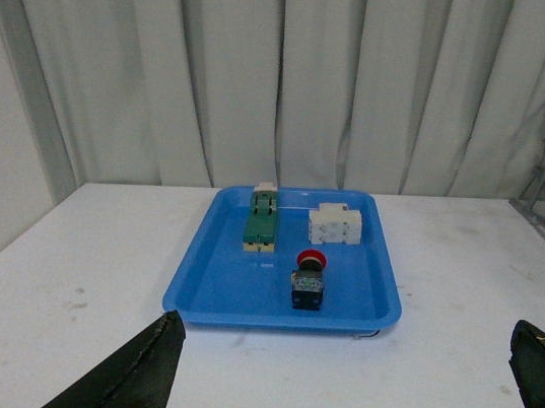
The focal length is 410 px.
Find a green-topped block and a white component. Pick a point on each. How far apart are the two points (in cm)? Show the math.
Green-topped block: at (260, 218), depth: about 60.1 cm
White component: at (335, 225), depth: about 59.3 cm
Gap across the image: about 11.1 cm
Depth gap = 60.1 - 59.3 = 0.8 cm
Distance = sqrt(gap across the image^2 + depth gap^2) = sqrt(11.1^2 + 0.8^2) = 11.1 cm
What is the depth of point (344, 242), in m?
0.607
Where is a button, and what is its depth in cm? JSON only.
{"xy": [309, 277], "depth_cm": 47.6}
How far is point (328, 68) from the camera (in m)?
0.620
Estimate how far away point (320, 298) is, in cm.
46.9
